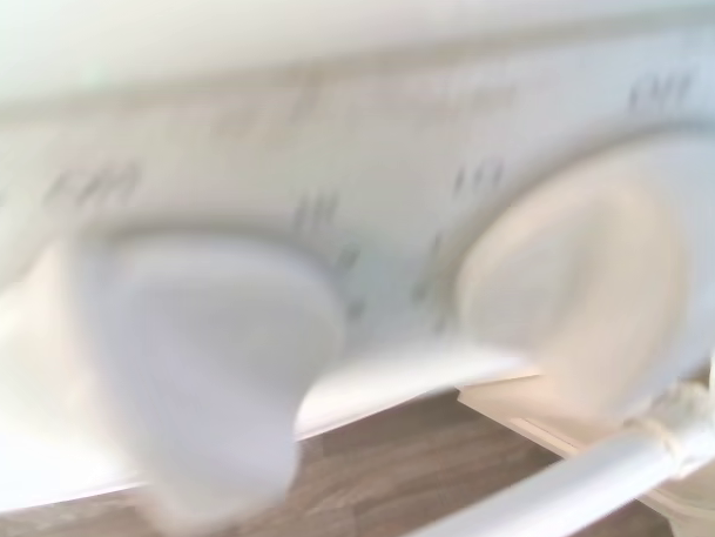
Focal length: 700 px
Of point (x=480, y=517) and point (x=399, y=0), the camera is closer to point (x=399, y=0).
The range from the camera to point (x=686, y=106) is 9.7 cm.
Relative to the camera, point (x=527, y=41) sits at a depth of 8.2 cm.
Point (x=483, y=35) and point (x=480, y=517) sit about 15.2 cm from each other.
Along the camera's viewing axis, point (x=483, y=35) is 7.9 cm out.
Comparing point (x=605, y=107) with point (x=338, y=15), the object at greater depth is point (x=605, y=107).
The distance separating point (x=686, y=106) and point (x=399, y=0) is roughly 4.7 cm.
